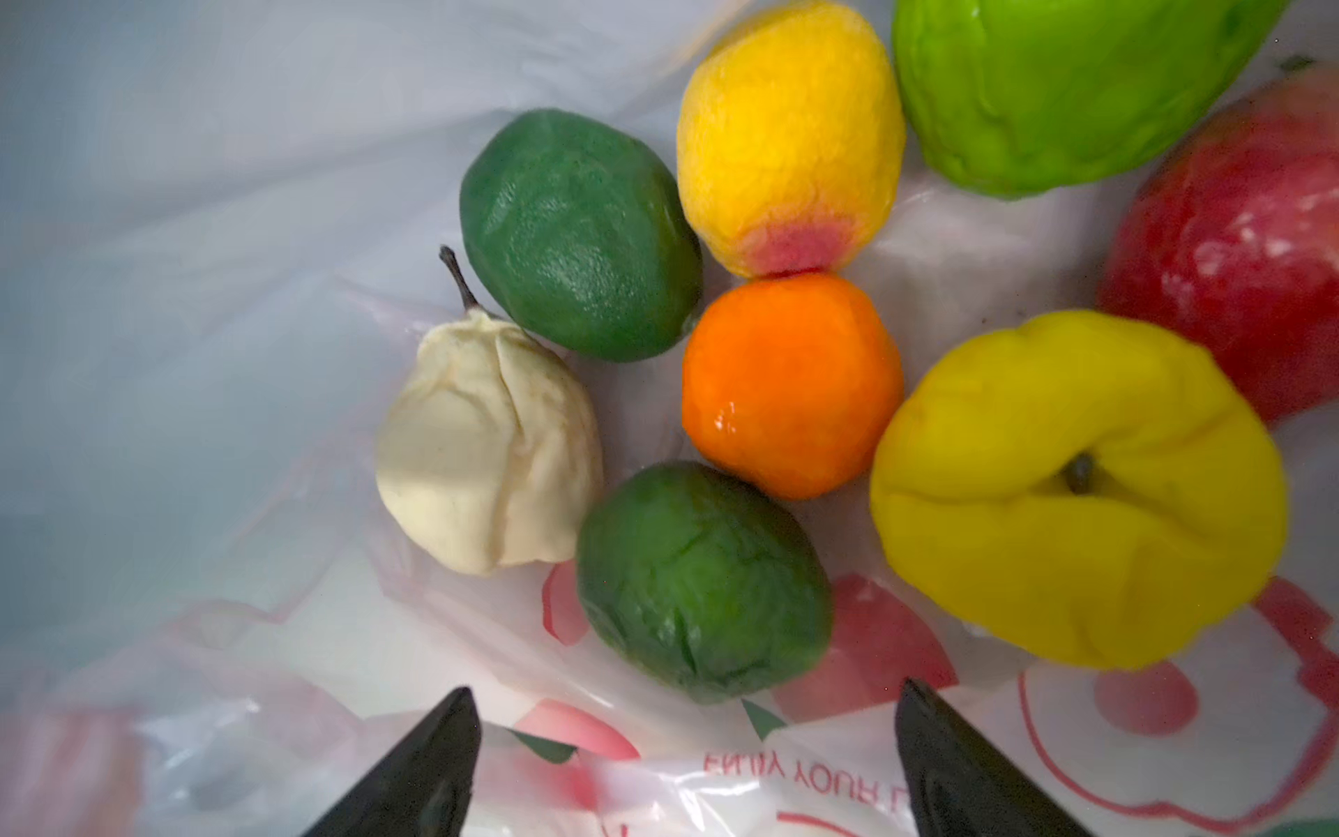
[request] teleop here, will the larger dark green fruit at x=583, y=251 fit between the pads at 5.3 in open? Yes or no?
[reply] Yes
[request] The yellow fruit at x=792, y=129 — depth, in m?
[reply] Close to 0.112 m.
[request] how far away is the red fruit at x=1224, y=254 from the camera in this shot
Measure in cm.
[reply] I'd say 9.4 cm.
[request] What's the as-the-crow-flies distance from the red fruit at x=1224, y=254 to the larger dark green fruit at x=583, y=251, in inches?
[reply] Roughly 5.6 in.
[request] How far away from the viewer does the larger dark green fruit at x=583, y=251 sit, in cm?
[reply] Looks like 13.4 cm.
